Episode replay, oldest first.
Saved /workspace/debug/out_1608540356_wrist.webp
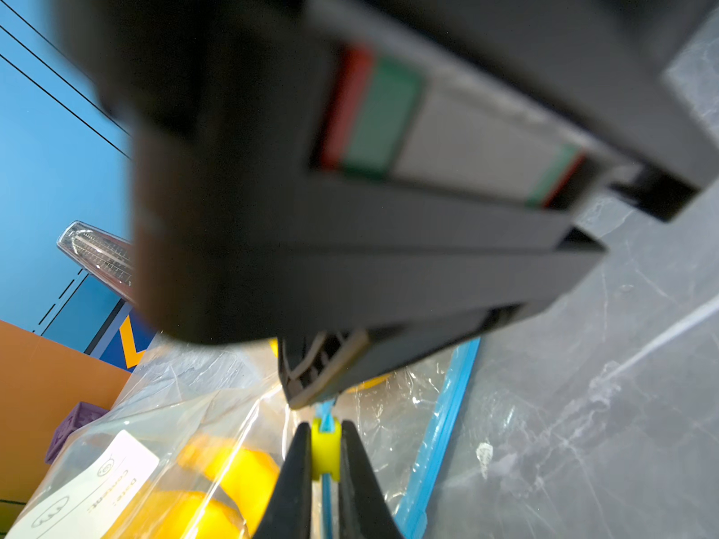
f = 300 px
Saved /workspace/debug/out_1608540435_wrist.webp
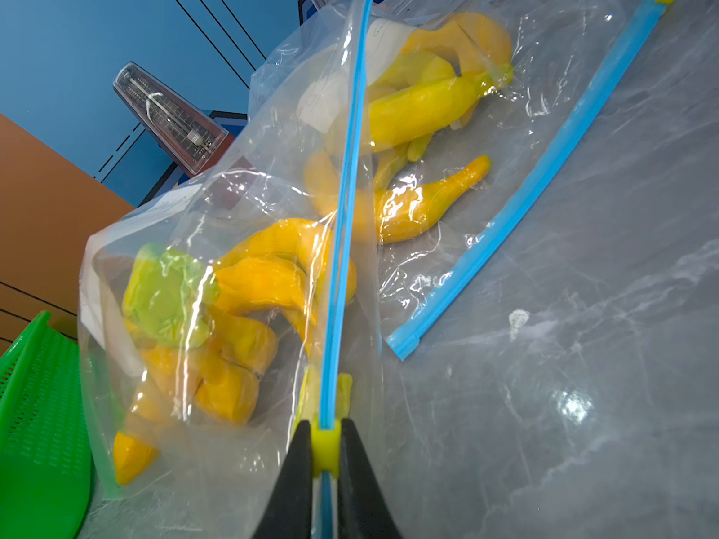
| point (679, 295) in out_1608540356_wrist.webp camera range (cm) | 15.3 |
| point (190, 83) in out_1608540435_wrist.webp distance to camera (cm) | 53.5 |
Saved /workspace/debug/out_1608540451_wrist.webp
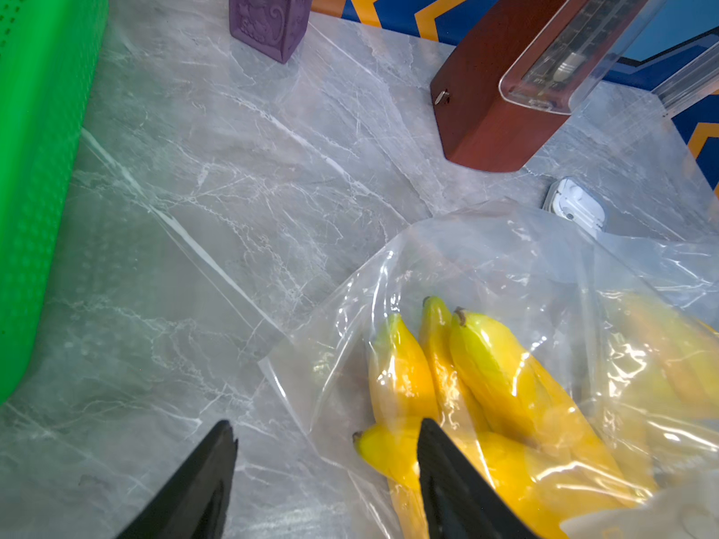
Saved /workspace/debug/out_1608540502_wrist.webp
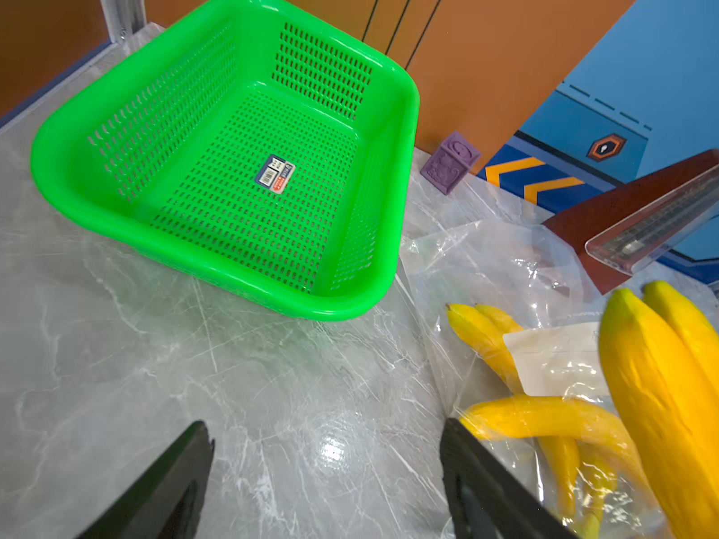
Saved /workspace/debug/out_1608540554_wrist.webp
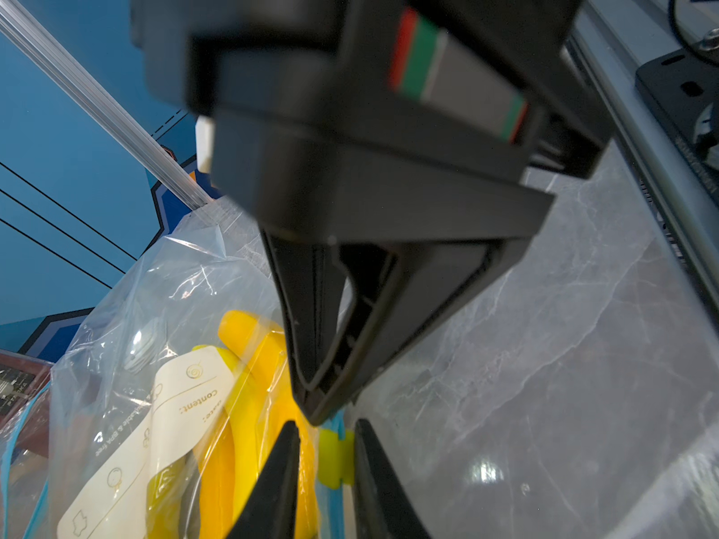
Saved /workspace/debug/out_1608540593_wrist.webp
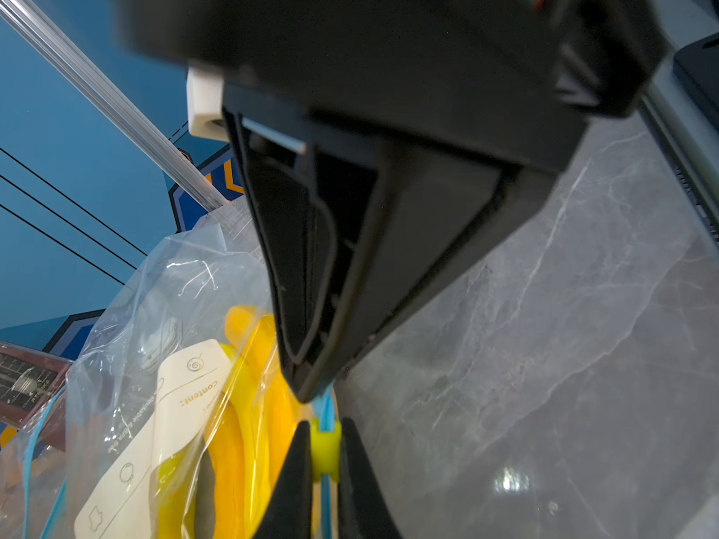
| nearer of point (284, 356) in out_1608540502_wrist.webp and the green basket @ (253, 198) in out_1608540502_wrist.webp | point (284, 356) in out_1608540502_wrist.webp |
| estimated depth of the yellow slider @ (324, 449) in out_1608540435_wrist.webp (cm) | 8.3 |
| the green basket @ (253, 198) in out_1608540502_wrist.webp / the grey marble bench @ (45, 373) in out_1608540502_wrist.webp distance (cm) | 22.9 |
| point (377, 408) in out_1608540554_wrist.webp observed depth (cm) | 18.7 |
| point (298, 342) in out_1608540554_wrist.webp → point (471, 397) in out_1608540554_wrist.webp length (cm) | 11.0 |
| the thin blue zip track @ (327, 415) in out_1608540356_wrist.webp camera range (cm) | 9.1 |
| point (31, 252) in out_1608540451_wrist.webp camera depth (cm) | 12.3 |
